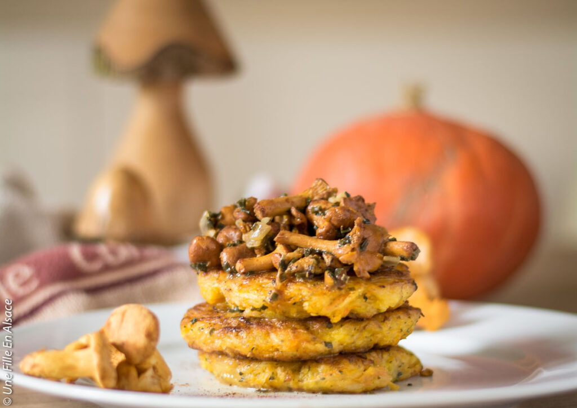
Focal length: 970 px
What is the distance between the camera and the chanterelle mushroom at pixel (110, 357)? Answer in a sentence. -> The camera is 0.335 meters from the chanterelle mushroom at pixel (110, 357).
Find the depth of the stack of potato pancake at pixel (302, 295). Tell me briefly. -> About 0.343 meters.
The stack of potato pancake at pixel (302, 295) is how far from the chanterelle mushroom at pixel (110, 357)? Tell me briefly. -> About 0.070 meters, straight-line.
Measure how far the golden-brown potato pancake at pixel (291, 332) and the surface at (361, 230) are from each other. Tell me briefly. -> Around 0.044 meters.
